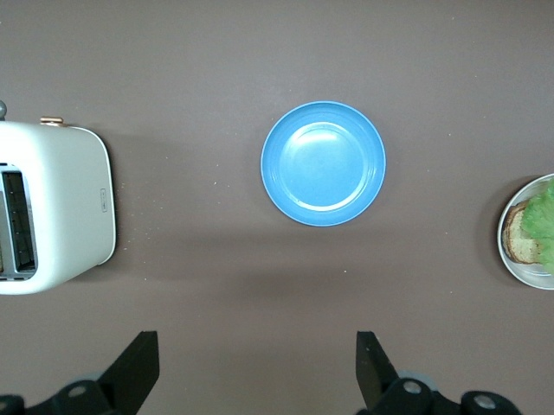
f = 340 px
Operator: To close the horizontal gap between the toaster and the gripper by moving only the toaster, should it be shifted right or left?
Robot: right
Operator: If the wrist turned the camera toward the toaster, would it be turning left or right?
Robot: left
